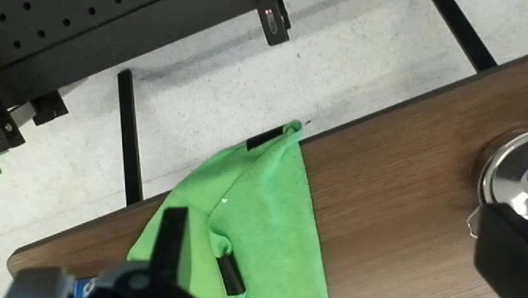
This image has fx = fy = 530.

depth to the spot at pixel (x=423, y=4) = 112.5 centimetres
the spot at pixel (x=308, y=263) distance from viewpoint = 55.2 centimetres
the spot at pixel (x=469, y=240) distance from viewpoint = 53.9 centimetres
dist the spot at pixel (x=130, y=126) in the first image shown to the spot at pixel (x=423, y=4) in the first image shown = 65.6 centimetres
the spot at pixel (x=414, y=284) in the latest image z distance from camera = 56.1 centimetres
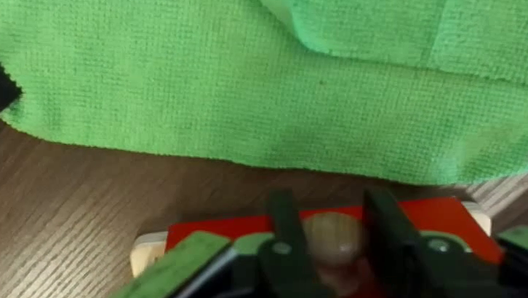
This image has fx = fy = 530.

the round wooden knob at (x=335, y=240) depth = 13.6 centimetres
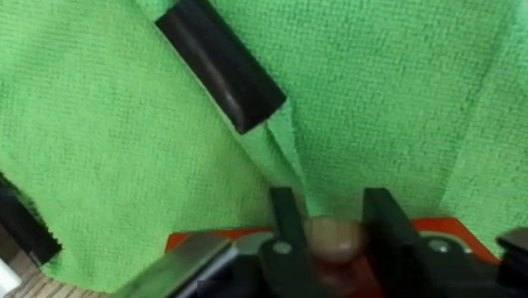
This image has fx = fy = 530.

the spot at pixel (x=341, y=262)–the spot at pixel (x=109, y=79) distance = 11.5 centimetres
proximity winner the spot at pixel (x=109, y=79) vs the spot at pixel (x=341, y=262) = the spot at pixel (x=341, y=262)
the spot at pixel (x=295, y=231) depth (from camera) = 13.6 centimetres
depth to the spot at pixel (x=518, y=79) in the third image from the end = 47.5 centimetres
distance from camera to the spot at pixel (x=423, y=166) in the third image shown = 20.5 centimetres
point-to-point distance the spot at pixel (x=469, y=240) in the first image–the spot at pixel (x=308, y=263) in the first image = 16.2 centimetres
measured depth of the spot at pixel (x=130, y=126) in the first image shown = 110.3 centimetres
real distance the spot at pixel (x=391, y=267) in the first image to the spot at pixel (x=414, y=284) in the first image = 3.3 centimetres
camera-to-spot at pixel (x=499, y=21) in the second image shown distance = 19.0 centimetres
